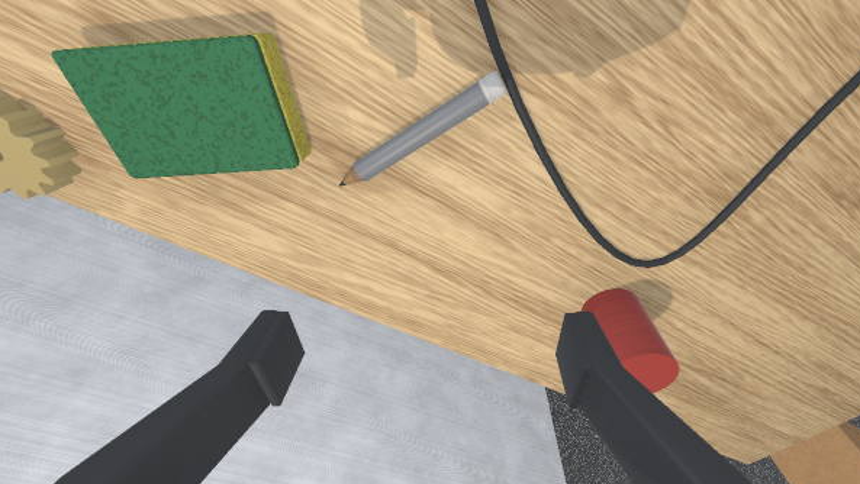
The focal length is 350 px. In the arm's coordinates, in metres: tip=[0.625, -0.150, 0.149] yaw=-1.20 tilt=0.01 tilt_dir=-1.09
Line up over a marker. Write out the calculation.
Marker: pixel (427, 128)
Spot straight below the gripper: (446, 150)
Gap right in the image ~ -0.010 m
Gap up in the image ~ 0.017 m
Image right, in the arm's axes = (cos(yaw), sin(yaw)) = (cos(-1.20), sin(-1.20)) = (0.362, -0.932)
Image up, in the arm's axes = (-sin(yaw), cos(yaw)) = (0.932, 0.362)
Move = gap right * image right + gap up * image up = -0.010 * (0.362, -0.932) + 0.017 * (0.932, 0.362) = (0.012, 0.015) m
Target = tip + move = (0.625, -0.150) + (0.012, 0.015) = (0.637, -0.135) m
Length of the move = sqrt(0.012**2 + 0.015**2) = 0.019 m
Already lined up (within 0.02 m)? 0.019 < 0.02, so yes
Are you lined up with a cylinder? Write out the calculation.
Cylinder: pixel (634, 338)
Spot straight below the gripper: (446, 150)
Gap right in the image ~ 0.130 m
Gap up in the image ~ -0.116 m
Image right, in the arm's axes = (cos(yaw), sin(yaw)) = (cos(-1.20), sin(-1.20)) = (0.362, -0.932)
Image up, in the arm's axes = (-sin(yaw), cos(yaw)) = (0.932, 0.362)
Move = gap right * image right + gap up * image up = 0.130 * (0.362, -0.932) + (-0.116) * (0.932, 0.362) = (-0.061, -0.163) m
Target = tip + move = (0.625, -0.150) + (-0.061, -0.163) = (0.564, -0.313) m
Length of the move = sqrt((-0.061)**2 + (-0.163)**2) = 0.174 m
Lined up (within 0.02 m)? 0.174 >= 0.02, so no
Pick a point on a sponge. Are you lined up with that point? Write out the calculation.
Sponge: pixel (190, 105)
Spot straight below the gripper: (446, 150)
Gap right in the image ~ -0.129 m
Gap up in the image ~ 0.032 m
Image right, in the arm's axes = (cos(yaw), sin(yaw)) = (cos(-1.20), sin(-1.20)) = (0.362, -0.932)
Image up, in the arm's axes = (-sin(yaw), cos(yaw)) = (0.932, 0.362)
Move = gap right * image right + gap up * image up = -0.129 * (0.362, -0.932) + 0.032 * (0.932, 0.362) = (-0.017, 0.132) m
Target = tip + move = (0.625, -0.150) + (-0.017, 0.132) = (0.608, -0.018) m
Length of the move = sqrt((-0.017)**2 + 0.132**2) = 0.133 m
Lined up (within 0.02 m)? 0.133 >= 0.02, so no
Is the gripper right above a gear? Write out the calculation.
Gear: pixel (31, 152)
Spot straight below the gripper: (446, 150)
Gap right in the image ~ -0.236 m
Gap up in the image ~ 0.006 m
Image right, in the arm's axes = (cos(yaw), sin(yaw)) = (cos(-1.20), sin(-1.20)) = (0.362, -0.932)
Image up, in the arm's axes = (-sin(yaw), cos(yaw)) = (0.932, 0.362)
Move = gap right * image right + gap up * image up = -0.236 * (0.362, -0.932) + 0.006 * (0.932, 0.362) = (-0.080, 0.222) m
Target = tip + move = (0.625, -0.150) + (-0.080, 0.222) = (0.545, 0.072) m
Length of the move = sqrt((-0.080)**2 + 0.222**2) = 0.236 m
Lined up (within 0.02 m)? 0.236 >= 0.02, so no
